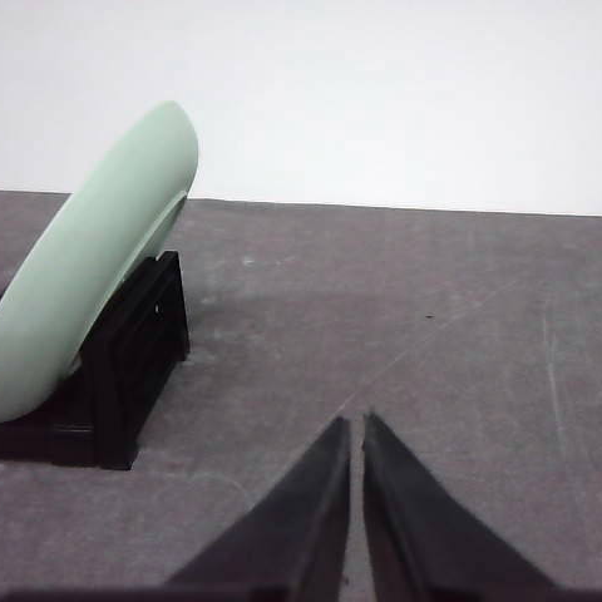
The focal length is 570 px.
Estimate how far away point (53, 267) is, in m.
0.225
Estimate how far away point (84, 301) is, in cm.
24.1
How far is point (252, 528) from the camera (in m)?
0.079
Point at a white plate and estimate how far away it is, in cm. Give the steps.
Location: (114, 222)
Edges: (37, 240), (112, 293)
Size in the image = sqrt((112 - 37)^2 + (293 - 240)^2) = 92 px
Actual size: about 4.1 cm
Depth = focal length * actual size / size in the image = 570 * 4.1 / 92 = 25.4 cm
